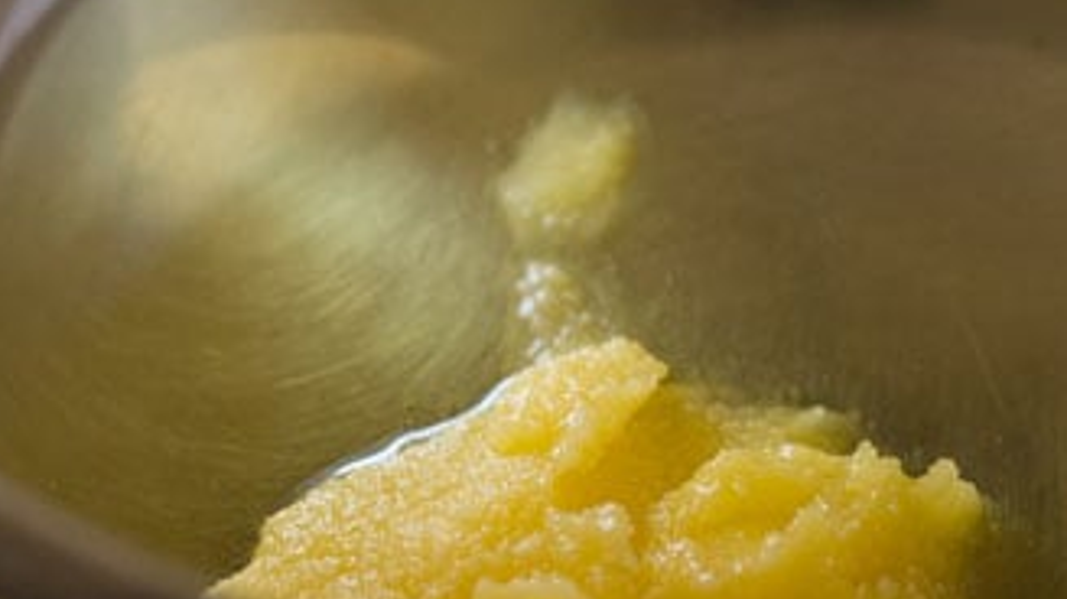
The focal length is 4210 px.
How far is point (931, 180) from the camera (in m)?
0.381
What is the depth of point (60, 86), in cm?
38.8
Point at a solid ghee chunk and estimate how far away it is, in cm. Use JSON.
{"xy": [632, 535], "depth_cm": 32.6}
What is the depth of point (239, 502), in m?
0.351
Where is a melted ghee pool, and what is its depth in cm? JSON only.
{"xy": [746, 236], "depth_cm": 37.4}
